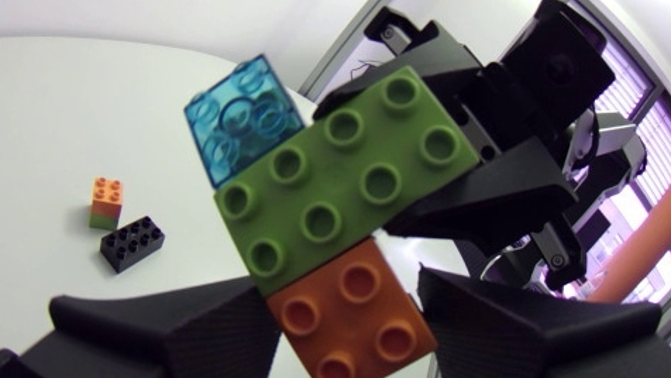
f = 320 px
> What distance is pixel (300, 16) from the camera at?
105.4 centimeters
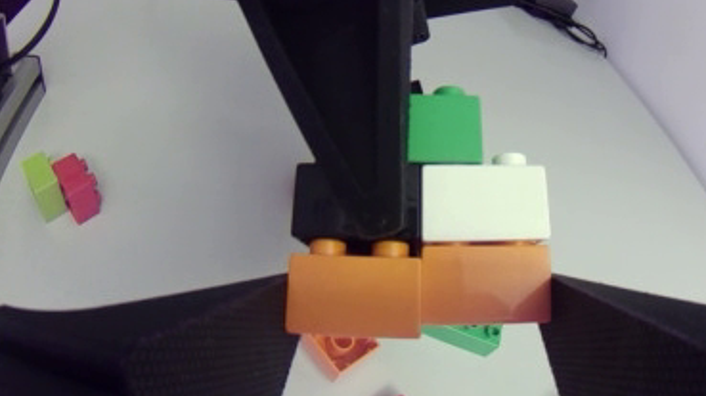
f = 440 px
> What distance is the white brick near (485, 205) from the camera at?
11.0 centimeters
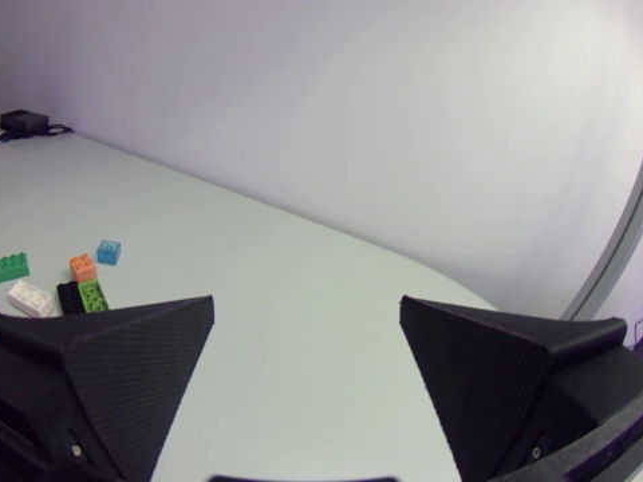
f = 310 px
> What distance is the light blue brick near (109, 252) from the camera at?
36.6 centimeters
